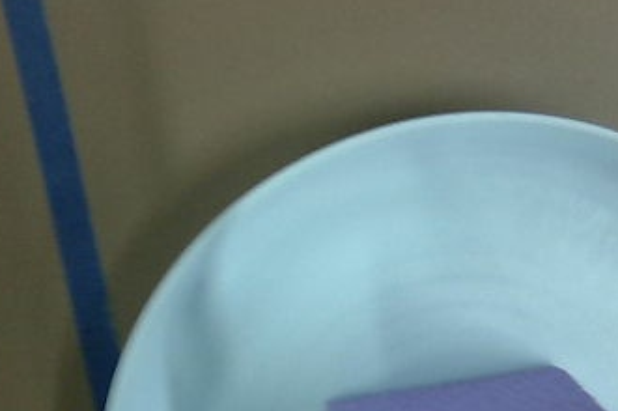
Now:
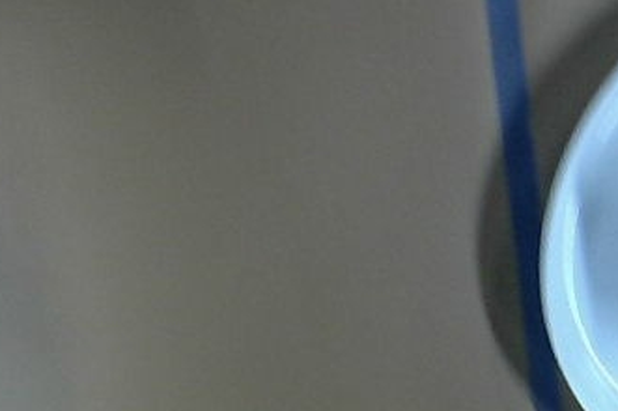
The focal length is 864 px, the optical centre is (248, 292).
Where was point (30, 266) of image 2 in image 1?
out of view
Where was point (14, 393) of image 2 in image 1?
out of view
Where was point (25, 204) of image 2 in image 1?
out of view
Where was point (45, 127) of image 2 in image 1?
out of view
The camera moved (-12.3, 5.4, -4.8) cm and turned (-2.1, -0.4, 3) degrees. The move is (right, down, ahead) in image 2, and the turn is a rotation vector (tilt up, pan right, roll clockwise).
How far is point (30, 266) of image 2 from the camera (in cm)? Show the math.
Same point in image 1: out of view, so can't triangulate
Depth by eye ≈ 28.9 cm
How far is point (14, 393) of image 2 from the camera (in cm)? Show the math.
Same point in image 1: out of view, so can't triangulate
Depth by eye ≈ 30.1 cm
